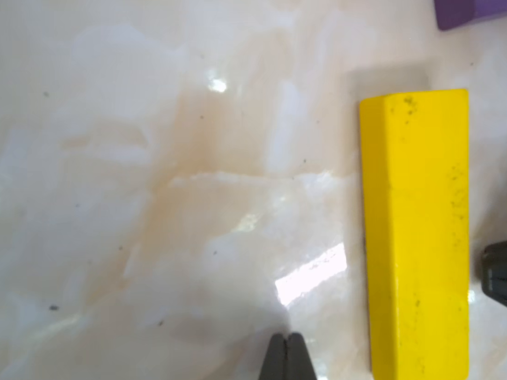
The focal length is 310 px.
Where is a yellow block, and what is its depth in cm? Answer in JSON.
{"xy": [413, 125], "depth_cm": 8.6}
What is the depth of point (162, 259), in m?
0.084
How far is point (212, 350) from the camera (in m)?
0.091
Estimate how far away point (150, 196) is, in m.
0.081
